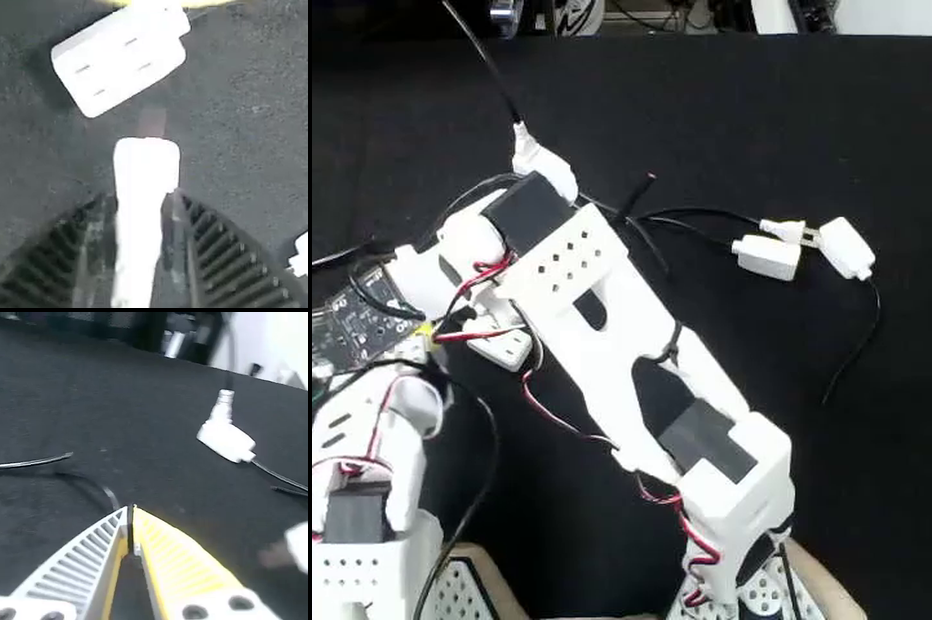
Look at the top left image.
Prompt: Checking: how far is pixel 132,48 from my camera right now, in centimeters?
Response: About 21.5 cm

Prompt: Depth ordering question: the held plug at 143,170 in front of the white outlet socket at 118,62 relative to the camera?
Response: Yes

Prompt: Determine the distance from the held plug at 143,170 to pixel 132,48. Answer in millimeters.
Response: About 93 mm

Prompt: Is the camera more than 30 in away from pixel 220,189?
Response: No

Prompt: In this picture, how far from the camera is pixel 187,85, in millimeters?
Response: About 249 mm

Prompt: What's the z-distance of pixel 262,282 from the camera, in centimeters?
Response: About 9.9 cm

